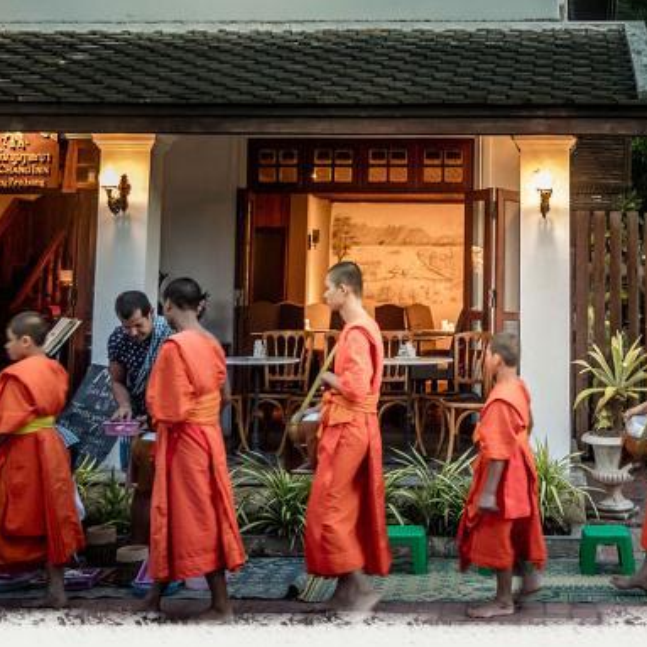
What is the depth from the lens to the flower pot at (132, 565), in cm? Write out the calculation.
Edges: (129, 544), (129, 587)
Physical size across the view ≈ 26.2 cm
Size in pixels = 587 - 544 = 43 px
Focal length ≈ 990 px
Distance = focal length · physical size / size in pixels = 990 · 26.2 / 43 = 603.2 cm
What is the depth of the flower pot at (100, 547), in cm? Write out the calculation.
Edges: (100, 524), (100, 567)
Physical size across the view ≈ 27.5 cm
Size in pixels = 567 - 524 = 43 px
Distance = focal length · physical size / size in pixels = 990 · 27.5 / 43 = 633.1 cm
